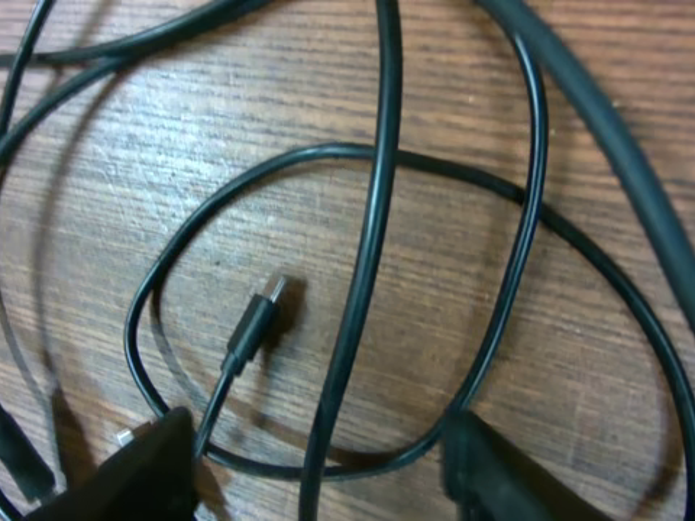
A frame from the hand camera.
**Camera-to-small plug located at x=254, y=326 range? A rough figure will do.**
12 cm

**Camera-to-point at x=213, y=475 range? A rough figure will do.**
13 cm

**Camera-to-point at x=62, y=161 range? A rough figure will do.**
14 cm

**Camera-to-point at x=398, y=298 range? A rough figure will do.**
11 cm

